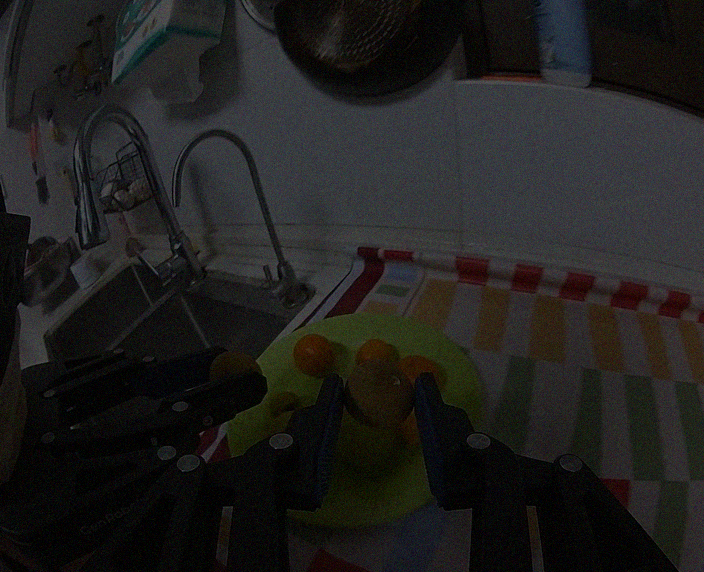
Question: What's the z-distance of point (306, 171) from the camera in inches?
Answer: 16.9 inches

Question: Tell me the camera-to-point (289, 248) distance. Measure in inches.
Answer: 20.3 inches

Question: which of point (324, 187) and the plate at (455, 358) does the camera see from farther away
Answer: point (324, 187)

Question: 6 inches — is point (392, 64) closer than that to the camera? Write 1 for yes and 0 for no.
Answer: 0

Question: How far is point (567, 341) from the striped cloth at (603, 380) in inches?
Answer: 2.5 inches

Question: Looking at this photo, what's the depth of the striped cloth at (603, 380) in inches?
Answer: 8.5 inches

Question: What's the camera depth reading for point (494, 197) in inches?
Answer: 12.8 inches

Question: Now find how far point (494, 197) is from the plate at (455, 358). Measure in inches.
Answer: 7.5 inches

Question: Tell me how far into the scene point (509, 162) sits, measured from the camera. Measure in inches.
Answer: 11.5 inches

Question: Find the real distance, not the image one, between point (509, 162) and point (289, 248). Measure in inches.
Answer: 14.2 inches

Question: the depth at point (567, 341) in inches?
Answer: 10.5 inches

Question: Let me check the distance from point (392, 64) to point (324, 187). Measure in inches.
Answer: 8.1 inches

